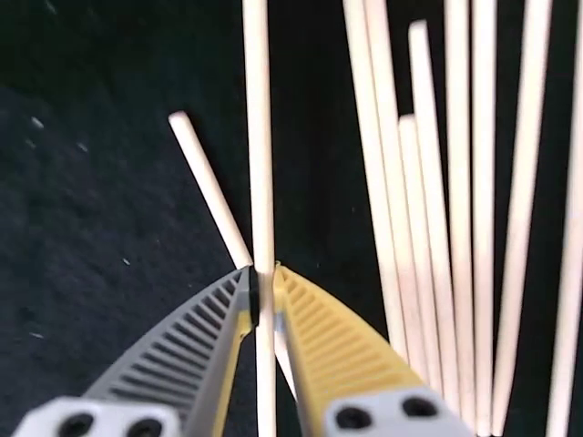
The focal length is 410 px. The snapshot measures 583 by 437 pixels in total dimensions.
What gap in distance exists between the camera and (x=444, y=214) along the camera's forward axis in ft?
0.435

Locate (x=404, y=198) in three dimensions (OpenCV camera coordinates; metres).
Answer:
(0.039, -0.005, 0.132)

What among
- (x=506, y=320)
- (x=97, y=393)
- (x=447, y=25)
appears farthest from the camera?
(x=506, y=320)

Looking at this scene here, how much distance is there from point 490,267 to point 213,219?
0.301 feet

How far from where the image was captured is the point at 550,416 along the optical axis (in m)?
0.149

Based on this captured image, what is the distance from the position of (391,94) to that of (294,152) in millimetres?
34

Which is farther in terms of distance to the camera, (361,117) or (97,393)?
(361,117)

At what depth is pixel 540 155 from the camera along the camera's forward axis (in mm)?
128

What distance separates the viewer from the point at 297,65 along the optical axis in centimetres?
12.4

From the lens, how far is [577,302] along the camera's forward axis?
0.137 metres

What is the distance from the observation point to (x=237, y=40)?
12.2 cm

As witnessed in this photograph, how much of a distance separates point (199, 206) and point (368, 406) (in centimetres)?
8.3

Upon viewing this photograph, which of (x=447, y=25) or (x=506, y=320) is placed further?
(x=506, y=320)

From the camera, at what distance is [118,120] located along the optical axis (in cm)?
13.0

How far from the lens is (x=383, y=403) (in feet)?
0.245

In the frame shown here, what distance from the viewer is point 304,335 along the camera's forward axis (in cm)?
10.0

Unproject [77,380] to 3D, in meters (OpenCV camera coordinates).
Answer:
(-0.075, 0.061, 0.152)

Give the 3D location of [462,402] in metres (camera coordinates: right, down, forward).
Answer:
(0.064, 0.067, 0.147)

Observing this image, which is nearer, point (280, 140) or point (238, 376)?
point (280, 140)

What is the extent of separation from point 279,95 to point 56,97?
0.225 ft

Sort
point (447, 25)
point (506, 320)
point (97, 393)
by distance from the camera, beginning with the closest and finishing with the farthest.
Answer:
point (97, 393) → point (447, 25) → point (506, 320)

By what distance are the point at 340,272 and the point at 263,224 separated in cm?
3.6

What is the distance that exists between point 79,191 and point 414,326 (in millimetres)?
120
